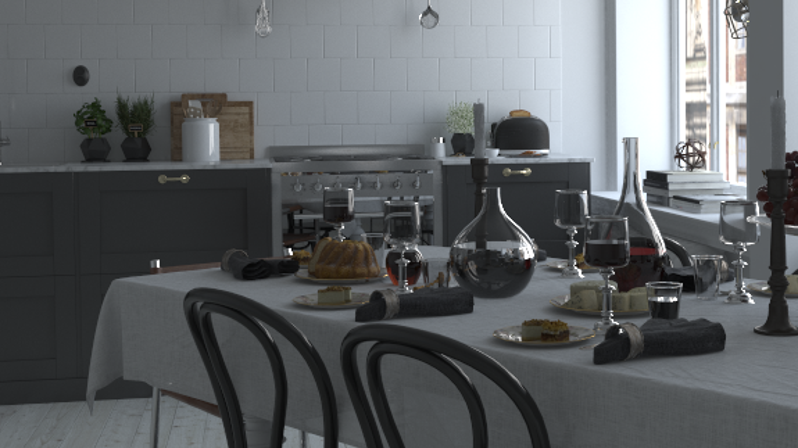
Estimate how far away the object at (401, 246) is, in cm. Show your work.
Endpoints: (400, 201), (406, 292)
Real size: about 20.1 cm
Size in the image = sqrt((406 - 400)^2 + (292 - 201)^2) = 91 px
Focal length: about 1230 px
Depth = focal length * real size / size in the image = 1230 * 20.1 / 91 = 271.7 cm
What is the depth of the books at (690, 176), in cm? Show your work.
Endpoints: (644, 178), (724, 178)
Real size: about 35.8 cm
Size in the image = 724 - 644 = 80 px
Depth = focal length * real size / size in the image = 1230 * 35.8 / 80 = 550.4 cm
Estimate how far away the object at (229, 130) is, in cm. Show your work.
Endpoints: (170, 130), (254, 130)
Real size: about 41.4 cm
Size in the image = 254 - 170 = 84 px
Depth = focal length * real size / size in the image = 1230 * 41.4 / 84 = 606.2 cm
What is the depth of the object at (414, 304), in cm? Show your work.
Endpoints: (355, 310), (473, 300)
Real size: about 23.8 cm
Size in the image = sqrt((473 - 355)^2 + (310 - 300)^2) = 118 px
Depth = focal length * real size / size in the image = 1230 * 23.8 / 118 = 248.1 cm
